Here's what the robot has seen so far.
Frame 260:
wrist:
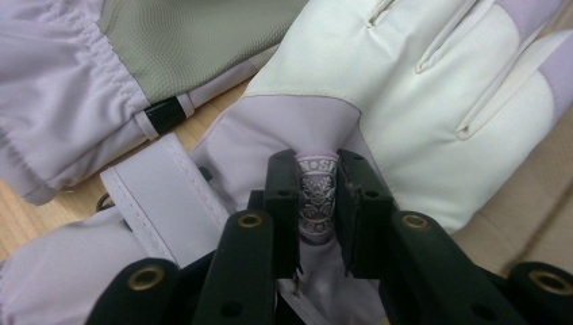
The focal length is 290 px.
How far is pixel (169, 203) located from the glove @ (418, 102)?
Roughly 0.096 m.
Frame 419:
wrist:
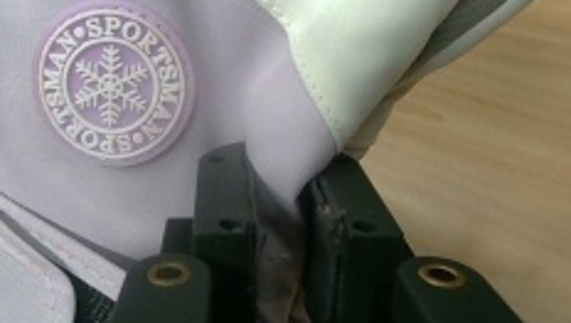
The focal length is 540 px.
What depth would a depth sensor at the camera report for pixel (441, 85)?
Close to 0.314 m.
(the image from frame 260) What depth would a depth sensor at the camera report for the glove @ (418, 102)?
About 0.111 m.
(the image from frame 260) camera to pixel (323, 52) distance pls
It's about 0.114 m away.
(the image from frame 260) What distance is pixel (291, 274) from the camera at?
It's 0.079 m away.
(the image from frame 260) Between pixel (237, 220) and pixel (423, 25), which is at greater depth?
Probably pixel (423, 25).
